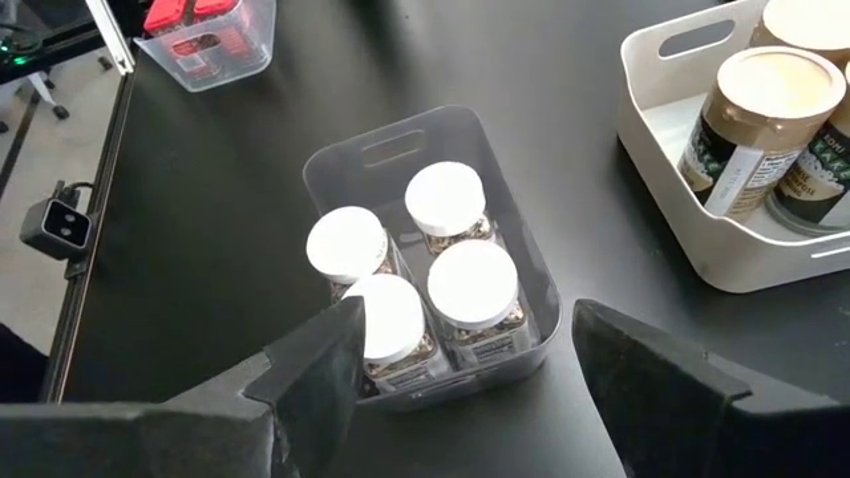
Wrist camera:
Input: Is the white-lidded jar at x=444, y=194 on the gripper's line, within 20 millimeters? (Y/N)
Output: Y
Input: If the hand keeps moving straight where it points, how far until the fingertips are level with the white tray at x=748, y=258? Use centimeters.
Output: 13.4 centimeters
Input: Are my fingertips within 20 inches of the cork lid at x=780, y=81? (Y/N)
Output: Y
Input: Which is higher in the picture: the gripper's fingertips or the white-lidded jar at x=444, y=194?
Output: the white-lidded jar at x=444, y=194
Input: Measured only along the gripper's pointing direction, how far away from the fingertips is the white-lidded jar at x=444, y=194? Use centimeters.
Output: 14.2 centimeters
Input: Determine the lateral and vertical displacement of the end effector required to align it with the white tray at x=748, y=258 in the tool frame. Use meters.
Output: 0.174 meters to the right, 0.042 meters down
